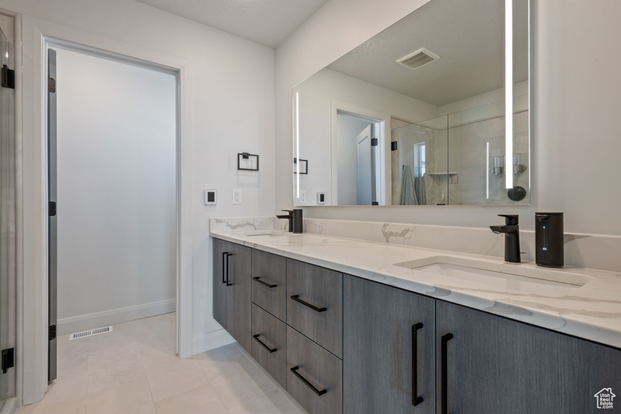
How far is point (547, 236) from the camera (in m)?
0.91
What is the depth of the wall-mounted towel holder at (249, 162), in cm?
231.4
